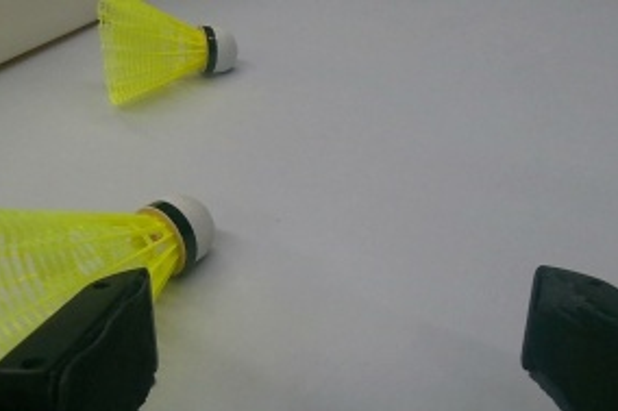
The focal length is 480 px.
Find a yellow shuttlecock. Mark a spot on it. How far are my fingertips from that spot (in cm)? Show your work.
Where the fingertips would meet: at (336, 288), depth ~ 11.2 cm
Yellow shuttlecock: at (157, 48), depth ~ 27.5 cm
Ahead = object depth - fingertip depth = 27.5 - 11.2 = 16.3 cm
Right of the fingertips ~ -9.1 cm
Down from the fingertips ~ -13.0 cm
Straight-line distance = sqrt(ahead**2 + right**2 + down**2) = sqrt(16.3**2 + (-9.1)**2 + (-13.0)**2) = 22.7 cm
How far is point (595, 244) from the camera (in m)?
0.173
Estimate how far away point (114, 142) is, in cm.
25.2
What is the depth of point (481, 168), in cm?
21.1
